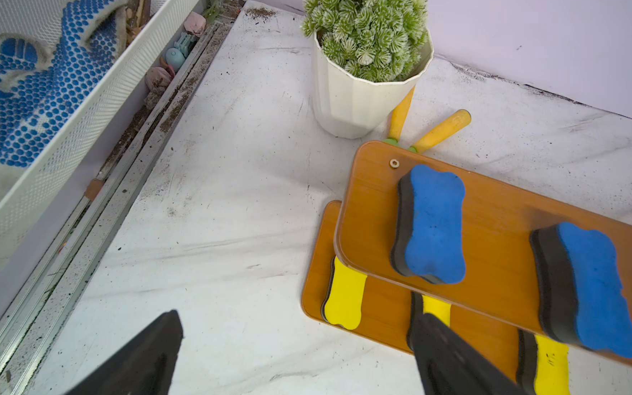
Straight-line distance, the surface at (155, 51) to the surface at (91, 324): 265 millimeters.
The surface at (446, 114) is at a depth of 413 millimeters.
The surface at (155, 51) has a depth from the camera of 187 millimeters.
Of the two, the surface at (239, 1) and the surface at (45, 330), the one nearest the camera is the surface at (45, 330).
